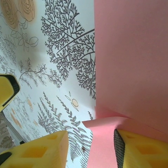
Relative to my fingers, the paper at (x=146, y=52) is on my right.
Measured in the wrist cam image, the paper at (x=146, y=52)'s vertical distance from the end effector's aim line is 5.9 centimeters up.
